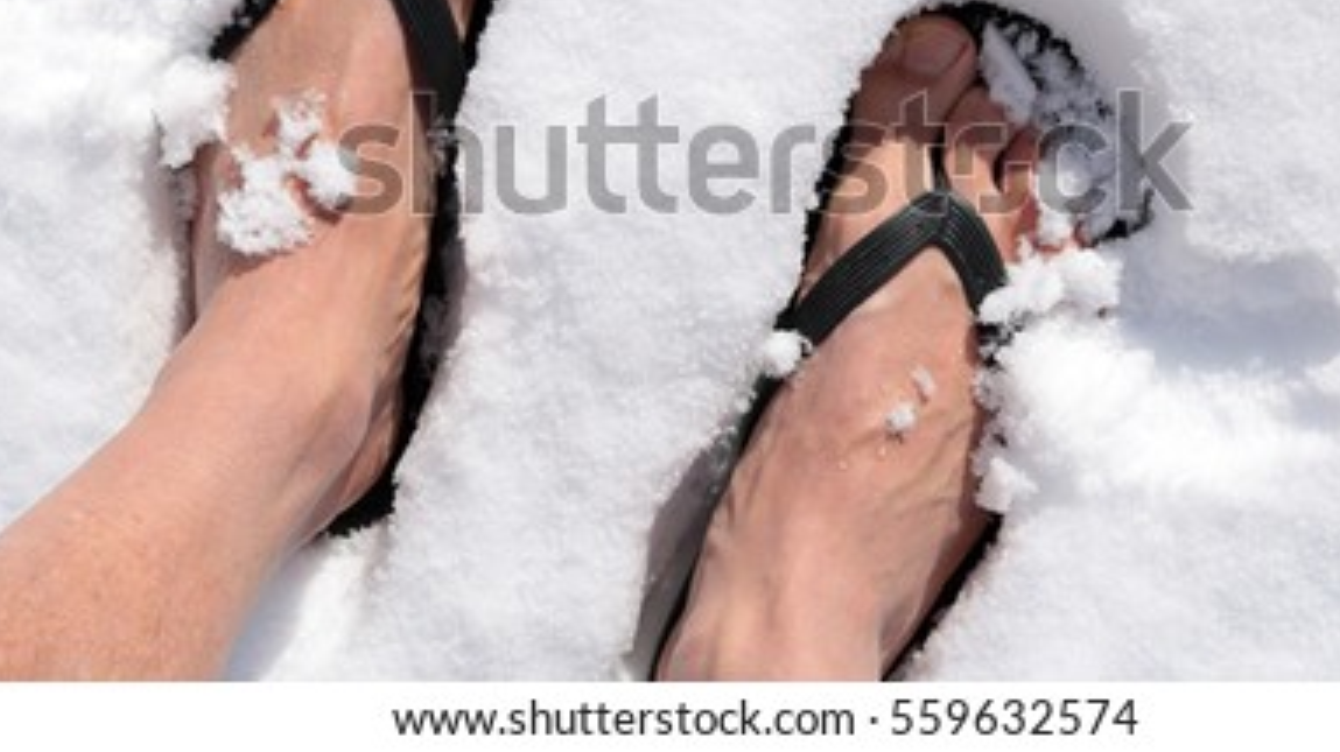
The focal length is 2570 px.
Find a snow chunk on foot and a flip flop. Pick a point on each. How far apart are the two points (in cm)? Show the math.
Snow chunk on foot: pixel (281, 176), depth ≈ 84.1 cm
Flip flop: pixel (428, 64), depth ≈ 85.5 cm
Offset across the image ≈ 5.9 cm
Depth offset = 85.5 − 84.1 = 1.4 cm
Straight-line distance = √(offset across the image² + depth offset²) = √(5.9² + 1.4²) = 6.1 cm
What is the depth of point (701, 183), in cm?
84.5
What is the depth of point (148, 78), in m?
0.853
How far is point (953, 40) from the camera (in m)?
0.868
